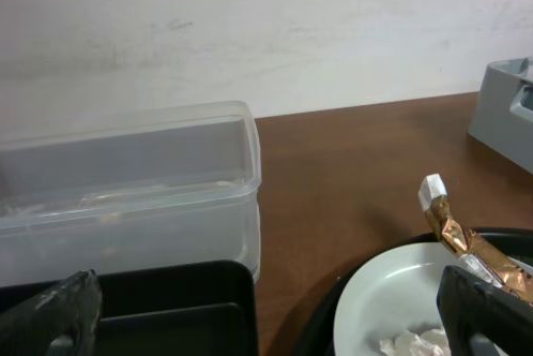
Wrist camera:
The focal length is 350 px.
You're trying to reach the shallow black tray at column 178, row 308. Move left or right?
left
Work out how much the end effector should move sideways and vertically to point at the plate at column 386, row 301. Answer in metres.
0.091 meters to the right; 0.145 meters down
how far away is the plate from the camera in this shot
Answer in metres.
0.272 meters
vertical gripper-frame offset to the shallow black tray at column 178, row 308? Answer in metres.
0.165 meters down
